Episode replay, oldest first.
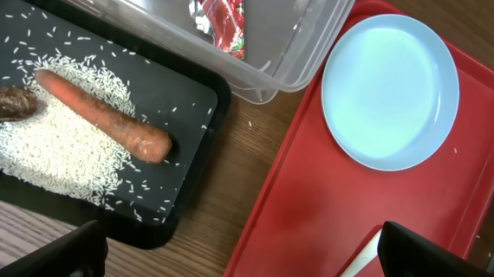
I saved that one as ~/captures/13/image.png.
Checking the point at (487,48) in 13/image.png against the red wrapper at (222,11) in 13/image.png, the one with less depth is the red wrapper at (222,11) in 13/image.png.
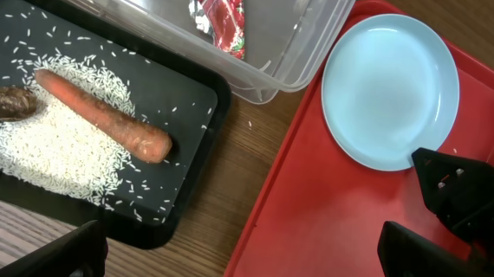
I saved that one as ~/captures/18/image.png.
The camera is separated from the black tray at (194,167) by 306 millimeters.
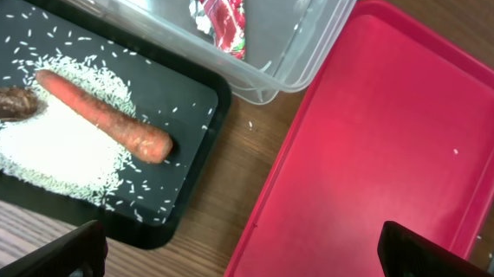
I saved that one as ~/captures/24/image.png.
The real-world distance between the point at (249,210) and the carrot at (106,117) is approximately 182 millimeters.
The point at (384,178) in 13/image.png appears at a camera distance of 358 millimeters.
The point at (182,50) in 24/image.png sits 279 millimeters from the camera.
